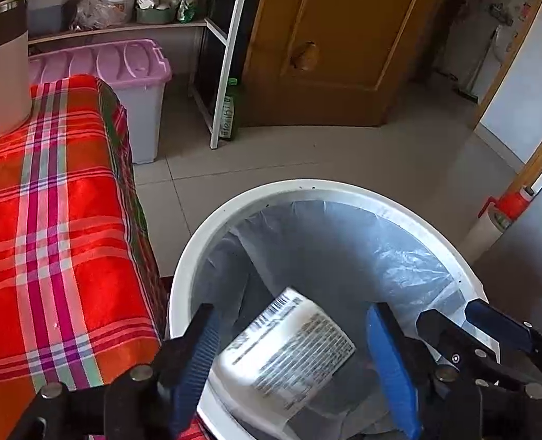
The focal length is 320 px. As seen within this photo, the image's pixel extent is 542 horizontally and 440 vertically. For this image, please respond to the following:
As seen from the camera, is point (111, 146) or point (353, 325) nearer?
point (111, 146)

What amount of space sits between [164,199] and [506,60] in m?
2.358

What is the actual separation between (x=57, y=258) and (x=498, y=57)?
3.851 metres

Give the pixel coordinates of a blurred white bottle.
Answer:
(285, 363)

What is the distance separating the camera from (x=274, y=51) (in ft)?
3.455

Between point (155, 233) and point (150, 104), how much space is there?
0.358m

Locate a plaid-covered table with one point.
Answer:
(9, 232)

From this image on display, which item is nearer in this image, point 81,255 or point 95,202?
point 81,255

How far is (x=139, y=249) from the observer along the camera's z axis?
0.219 meters

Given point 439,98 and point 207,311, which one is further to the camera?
point 439,98

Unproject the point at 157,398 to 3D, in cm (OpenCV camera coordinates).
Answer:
(-2.9, 4.5, 6.9)

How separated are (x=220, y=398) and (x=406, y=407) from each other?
10.4 cm

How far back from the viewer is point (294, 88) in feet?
3.953

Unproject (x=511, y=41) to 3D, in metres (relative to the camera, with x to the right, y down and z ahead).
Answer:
(2.477, -1.916, 2.276)

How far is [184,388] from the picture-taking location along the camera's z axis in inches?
2.95

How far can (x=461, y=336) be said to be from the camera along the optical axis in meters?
0.137

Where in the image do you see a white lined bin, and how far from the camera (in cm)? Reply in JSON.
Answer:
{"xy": [192, 264], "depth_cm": 19.4}

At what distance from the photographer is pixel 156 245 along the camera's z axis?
31.66 inches

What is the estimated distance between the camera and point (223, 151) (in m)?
1.128

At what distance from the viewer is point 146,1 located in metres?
0.843
